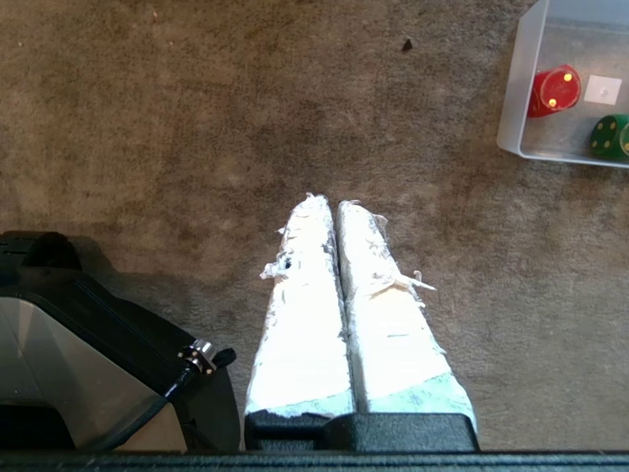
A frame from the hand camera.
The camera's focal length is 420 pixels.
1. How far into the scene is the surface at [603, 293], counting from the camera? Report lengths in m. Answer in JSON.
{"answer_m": 0.596}
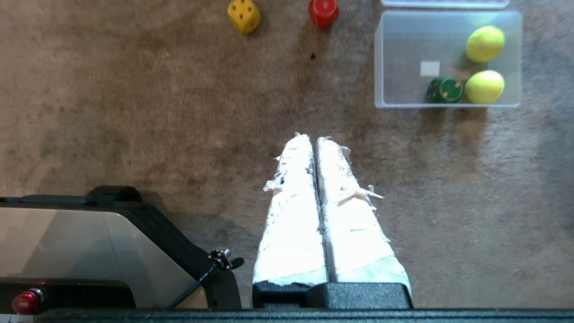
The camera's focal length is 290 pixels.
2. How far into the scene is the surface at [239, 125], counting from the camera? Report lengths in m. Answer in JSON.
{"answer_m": 0.612}
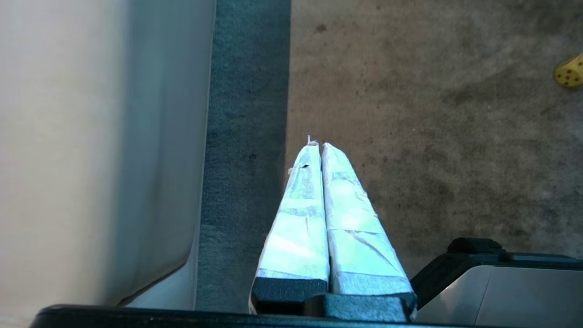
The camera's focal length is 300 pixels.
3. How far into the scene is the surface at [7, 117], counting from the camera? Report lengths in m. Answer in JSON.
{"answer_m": 0.210}
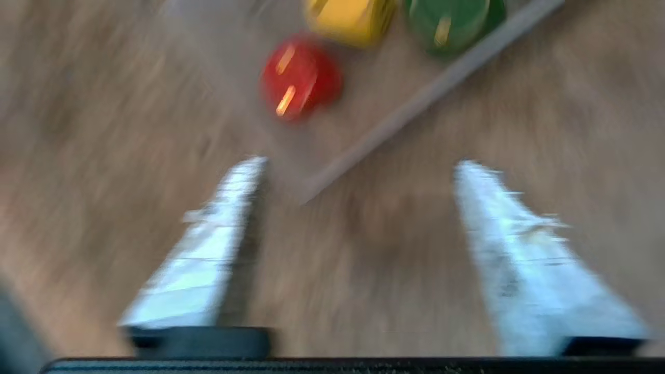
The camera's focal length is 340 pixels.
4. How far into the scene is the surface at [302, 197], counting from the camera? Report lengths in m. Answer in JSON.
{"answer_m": 0.348}
